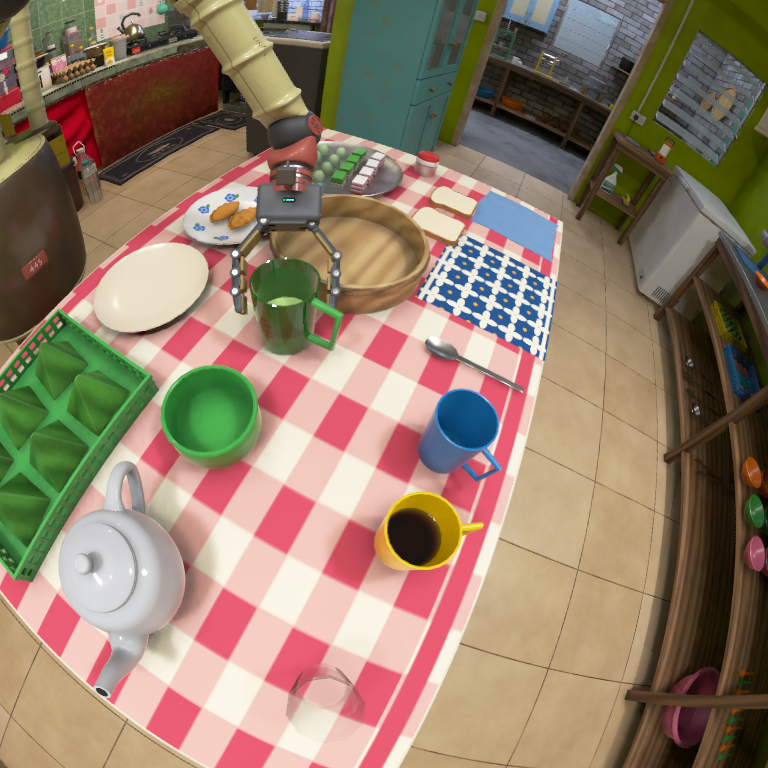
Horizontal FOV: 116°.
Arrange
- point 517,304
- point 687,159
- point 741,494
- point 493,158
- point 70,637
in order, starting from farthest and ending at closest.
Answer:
point 493,158, point 687,159, point 741,494, point 517,304, point 70,637

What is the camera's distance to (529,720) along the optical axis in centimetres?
84.9

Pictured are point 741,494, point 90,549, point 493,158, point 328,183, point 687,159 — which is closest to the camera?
point 90,549

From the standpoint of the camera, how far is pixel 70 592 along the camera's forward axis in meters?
0.225

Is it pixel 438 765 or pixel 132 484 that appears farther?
pixel 438 765

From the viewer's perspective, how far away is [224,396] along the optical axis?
487 mm

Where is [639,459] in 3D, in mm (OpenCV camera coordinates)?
(1210, 357, 1485)

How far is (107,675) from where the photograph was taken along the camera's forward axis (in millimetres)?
204

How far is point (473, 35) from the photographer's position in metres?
2.022

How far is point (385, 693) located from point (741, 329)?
266.6 cm

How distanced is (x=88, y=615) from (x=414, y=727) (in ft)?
1.210

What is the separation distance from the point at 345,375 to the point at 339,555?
0.824 ft

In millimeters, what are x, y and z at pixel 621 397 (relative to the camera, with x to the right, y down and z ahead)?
(1207, 69, 1662)

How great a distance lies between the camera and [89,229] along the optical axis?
1.633m

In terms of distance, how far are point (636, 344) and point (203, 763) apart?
8.202 ft

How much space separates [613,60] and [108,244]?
556.5 cm

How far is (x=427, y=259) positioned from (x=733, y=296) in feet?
8.960

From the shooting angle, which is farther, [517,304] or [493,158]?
[493,158]

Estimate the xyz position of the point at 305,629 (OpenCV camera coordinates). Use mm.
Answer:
(-88, 276, 358)

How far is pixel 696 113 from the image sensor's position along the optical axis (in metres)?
2.702

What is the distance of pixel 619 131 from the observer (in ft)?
6.989

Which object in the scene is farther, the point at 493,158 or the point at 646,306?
the point at 493,158

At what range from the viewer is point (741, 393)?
120.7 cm
